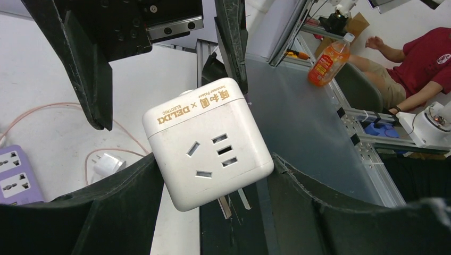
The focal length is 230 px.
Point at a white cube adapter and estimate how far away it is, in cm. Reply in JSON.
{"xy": [211, 154], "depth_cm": 11.5}
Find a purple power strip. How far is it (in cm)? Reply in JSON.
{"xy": [19, 185], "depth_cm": 37.3}
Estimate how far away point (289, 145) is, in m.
0.649
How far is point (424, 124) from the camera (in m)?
0.810
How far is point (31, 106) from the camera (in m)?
0.498
